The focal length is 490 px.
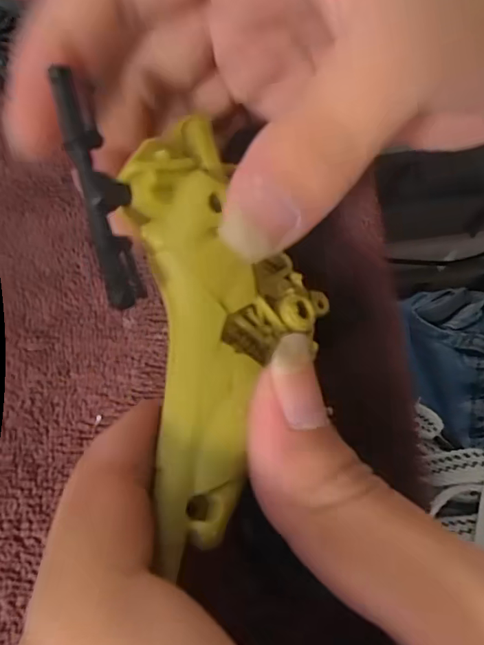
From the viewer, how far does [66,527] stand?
69 millimetres

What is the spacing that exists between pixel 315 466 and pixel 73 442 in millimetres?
78

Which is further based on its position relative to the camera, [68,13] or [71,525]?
[68,13]

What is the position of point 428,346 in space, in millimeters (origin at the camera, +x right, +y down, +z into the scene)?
(114, 14, 299)

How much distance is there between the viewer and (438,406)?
0.269 m

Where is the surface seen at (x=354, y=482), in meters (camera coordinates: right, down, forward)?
(0.018, 0.026, 0.079)

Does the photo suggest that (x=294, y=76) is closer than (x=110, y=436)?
No

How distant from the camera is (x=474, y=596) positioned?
0.066 metres

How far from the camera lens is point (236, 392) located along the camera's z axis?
0.297ft

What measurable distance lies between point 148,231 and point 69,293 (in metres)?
0.056

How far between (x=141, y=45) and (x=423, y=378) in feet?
0.761

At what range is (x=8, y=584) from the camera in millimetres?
118

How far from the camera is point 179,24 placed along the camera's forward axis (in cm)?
11.7

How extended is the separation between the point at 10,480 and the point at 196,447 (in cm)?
6.7

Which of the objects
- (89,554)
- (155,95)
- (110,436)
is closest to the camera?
(89,554)

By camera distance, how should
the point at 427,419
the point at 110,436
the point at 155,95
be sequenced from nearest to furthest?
1. the point at 110,436
2. the point at 155,95
3. the point at 427,419

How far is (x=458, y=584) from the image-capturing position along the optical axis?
0.219 feet

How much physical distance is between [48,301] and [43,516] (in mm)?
60

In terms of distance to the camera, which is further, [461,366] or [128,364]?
[461,366]

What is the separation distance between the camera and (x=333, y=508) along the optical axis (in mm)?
76

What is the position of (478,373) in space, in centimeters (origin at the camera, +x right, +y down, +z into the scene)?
(13.3, 2.8, 27.6)

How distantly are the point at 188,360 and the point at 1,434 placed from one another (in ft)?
0.227

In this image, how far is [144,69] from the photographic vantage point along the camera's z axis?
4.76 inches
